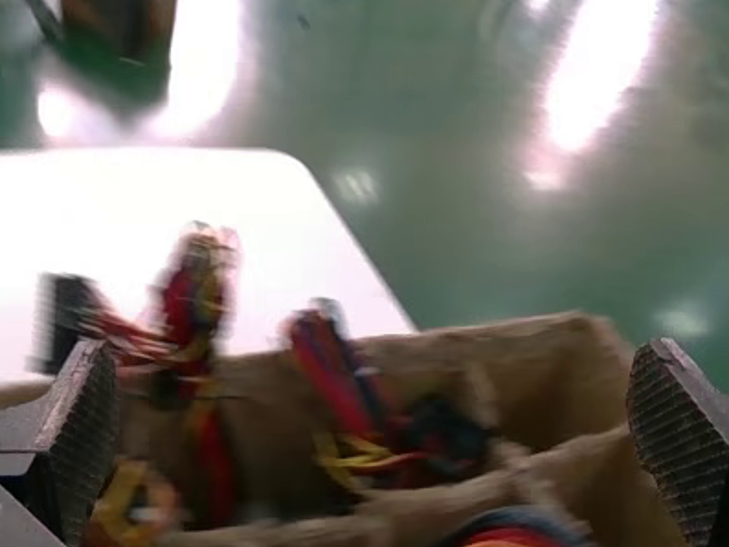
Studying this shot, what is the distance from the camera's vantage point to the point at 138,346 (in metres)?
0.361

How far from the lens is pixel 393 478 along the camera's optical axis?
15.46 inches

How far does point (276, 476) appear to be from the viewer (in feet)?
1.393

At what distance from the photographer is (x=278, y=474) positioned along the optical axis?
0.425 m

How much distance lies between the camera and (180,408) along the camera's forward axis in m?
0.368

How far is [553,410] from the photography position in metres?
0.503

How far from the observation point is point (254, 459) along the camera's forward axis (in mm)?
416

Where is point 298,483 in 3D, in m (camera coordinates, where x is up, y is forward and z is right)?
(-0.115, 0.430, -0.036)

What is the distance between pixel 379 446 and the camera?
0.396 meters

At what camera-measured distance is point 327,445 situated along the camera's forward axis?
1.300 feet

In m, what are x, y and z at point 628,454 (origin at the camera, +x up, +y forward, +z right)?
(-0.100, 0.446, 0.145)

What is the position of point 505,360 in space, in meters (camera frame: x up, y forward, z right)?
(-0.052, 0.473, 0.082)

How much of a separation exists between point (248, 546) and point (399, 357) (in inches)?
5.24
